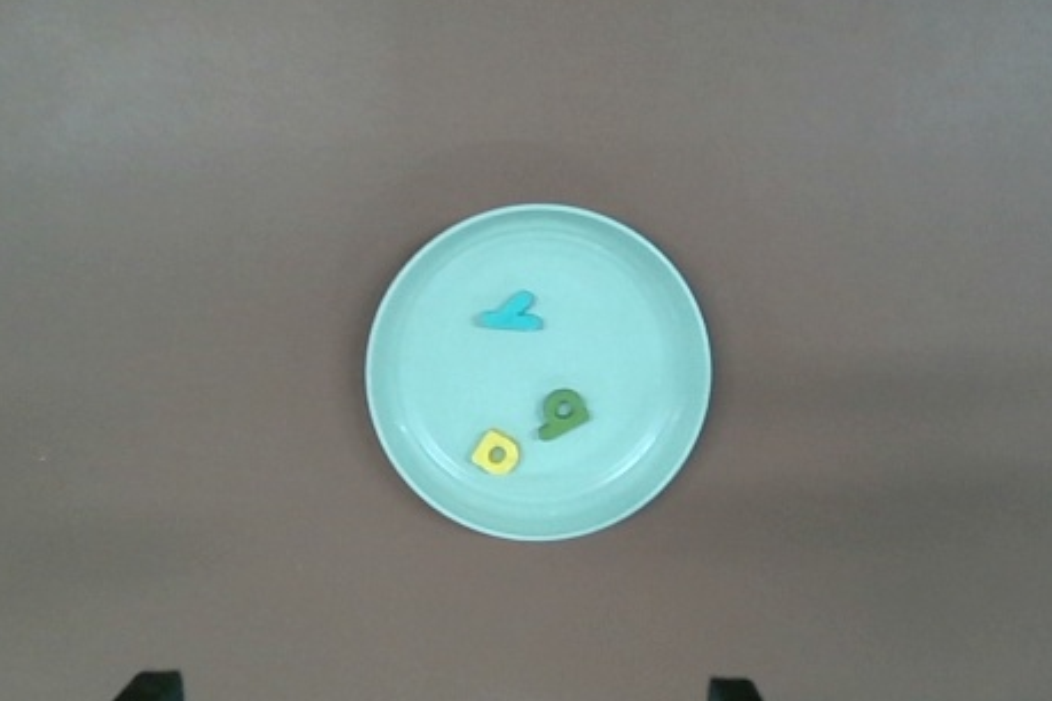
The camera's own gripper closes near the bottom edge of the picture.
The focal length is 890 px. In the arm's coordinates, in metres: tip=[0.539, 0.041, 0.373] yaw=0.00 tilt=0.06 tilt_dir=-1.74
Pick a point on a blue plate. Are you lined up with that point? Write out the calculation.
Blue plate: at (539, 347)
Going straight down, the gripper lands at: (494, 364)
Error right in the picture ≈ 0.027 m
Error up in the picture ≈ 0.010 m
Picture right, in the arm's axes = (cos(yaw), sin(yaw)) = (cos(0.00), sin(0.00)) = (1.000, 0.000)
Picture up, in the arm's axes = (-sin(yaw), cos(yaw)) = (0.000, 1.000)
Move = error right × picture right + error up × picture up = 0.027 × (1.000, 0.000) + 0.010 × (0.000, 1.000) = (0.027, 0.010) m
New position = tip + move = (0.539, 0.041) + (0.027, 0.010) = (0.566, 0.051) m
Distance to move = √(0.027² + 0.010²) = 0.029 m
Lined up (within 0.02 m)? 0.029 ≥ 0.02, so no
